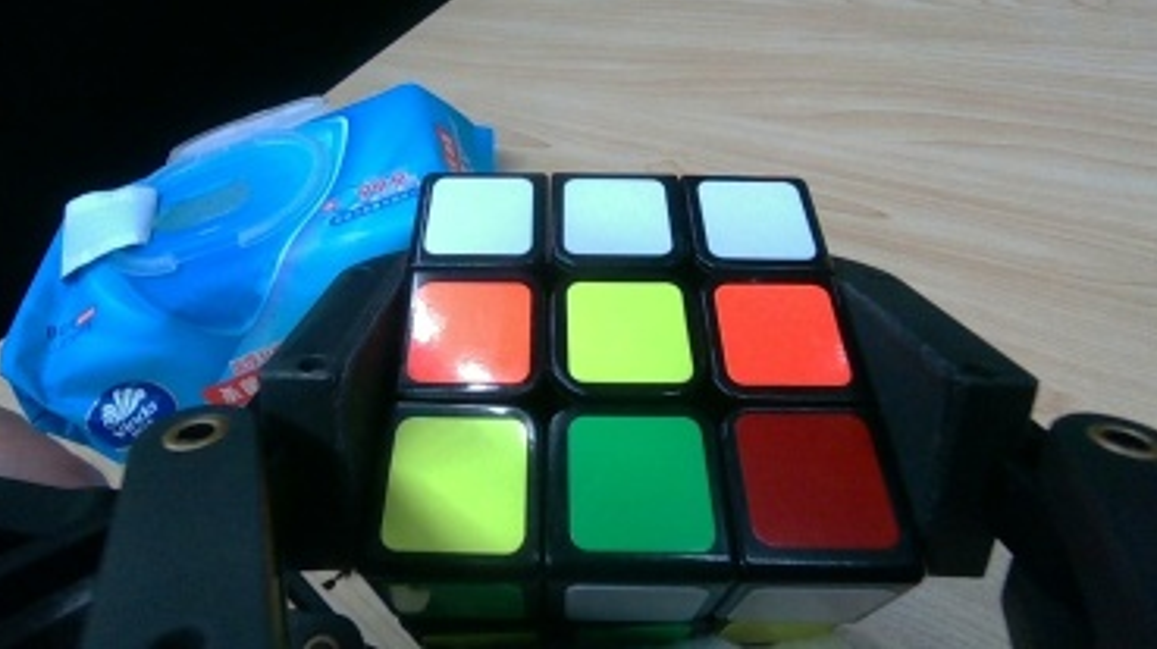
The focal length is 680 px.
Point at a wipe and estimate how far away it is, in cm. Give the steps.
Location: (152, 324)
Opposite edges: (4, 377), (490, 143)
Size in pixels = sqrt((490 - 4)^2 + (377 - 143)^2) = 539 px
Actual size: about 22.9 cm
Depth = focal length * actual size / size in pixels = 680 * 22.9 / 539 = 28.9 cm
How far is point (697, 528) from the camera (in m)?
0.06
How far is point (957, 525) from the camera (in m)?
0.06
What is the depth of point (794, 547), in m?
0.06
